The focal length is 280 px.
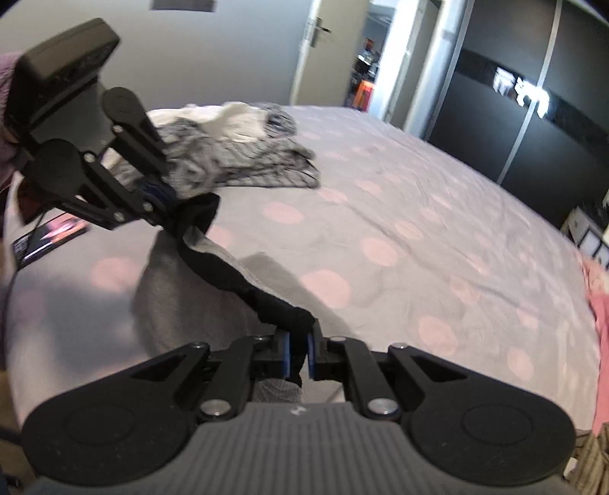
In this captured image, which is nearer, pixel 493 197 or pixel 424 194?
pixel 424 194

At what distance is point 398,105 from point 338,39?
1739mm

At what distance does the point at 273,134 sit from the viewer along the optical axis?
81.3cm

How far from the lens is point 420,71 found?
3067 mm

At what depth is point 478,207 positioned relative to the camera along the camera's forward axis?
0.820 m

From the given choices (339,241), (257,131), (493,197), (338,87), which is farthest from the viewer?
(338,87)

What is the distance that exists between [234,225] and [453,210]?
63.0 cm

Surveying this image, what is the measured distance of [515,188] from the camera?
5.729 ft

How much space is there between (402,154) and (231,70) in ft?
4.430

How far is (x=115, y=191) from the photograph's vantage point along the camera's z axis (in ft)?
0.544

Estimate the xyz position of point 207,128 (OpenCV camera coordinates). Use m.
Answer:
(-0.229, -0.315, 0.625)

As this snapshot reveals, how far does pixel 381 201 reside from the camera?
0.645 meters

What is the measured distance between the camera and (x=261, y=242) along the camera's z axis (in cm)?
43.0

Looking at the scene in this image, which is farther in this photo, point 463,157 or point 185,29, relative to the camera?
point 463,157

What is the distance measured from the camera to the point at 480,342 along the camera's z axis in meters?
0.372

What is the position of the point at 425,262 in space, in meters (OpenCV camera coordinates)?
(0.232, 0.010, 0.498)

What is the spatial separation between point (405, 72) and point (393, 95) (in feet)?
1.293

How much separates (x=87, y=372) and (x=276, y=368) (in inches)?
10.61

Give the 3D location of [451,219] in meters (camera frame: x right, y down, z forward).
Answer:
(0.403, -0.099, 0.683)

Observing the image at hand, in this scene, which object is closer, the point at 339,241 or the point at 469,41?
the point at 339,241

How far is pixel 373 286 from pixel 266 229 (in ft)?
0.628

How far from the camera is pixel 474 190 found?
3.136 ft

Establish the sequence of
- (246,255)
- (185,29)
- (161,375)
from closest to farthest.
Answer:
(161,375) < (246,255) < (185,29)
